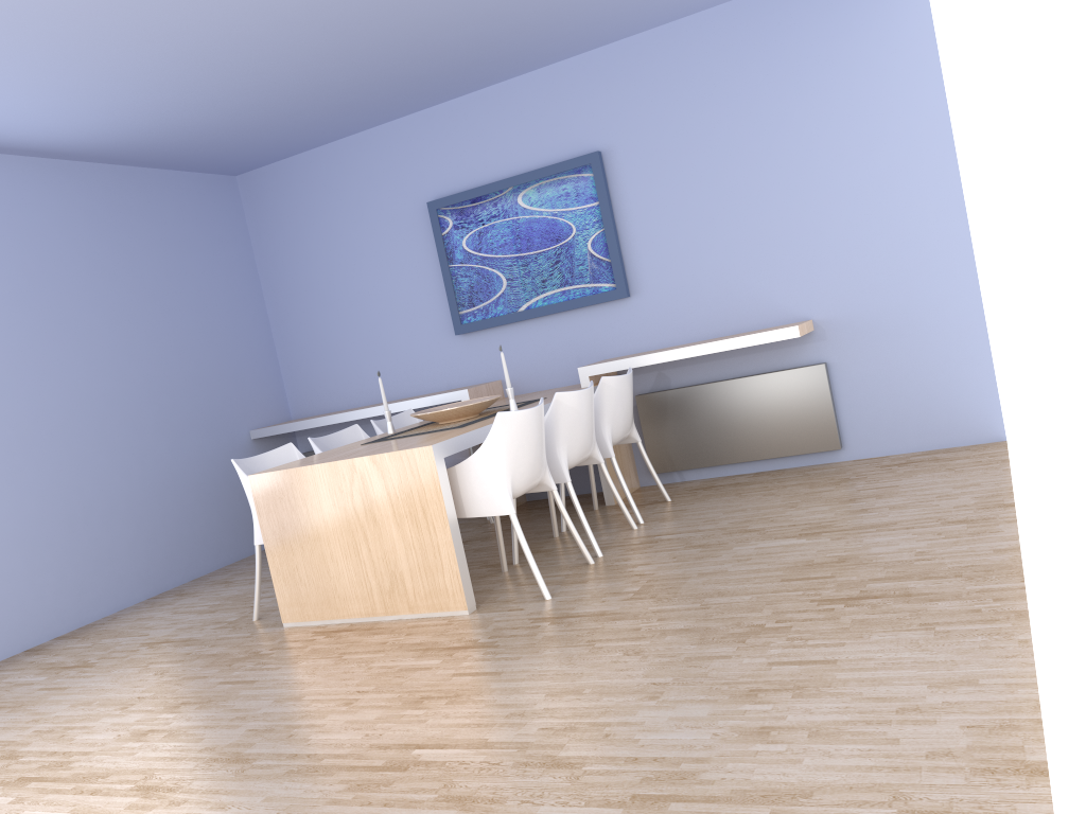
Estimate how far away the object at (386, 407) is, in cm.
506.9
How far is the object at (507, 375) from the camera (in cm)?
473.4
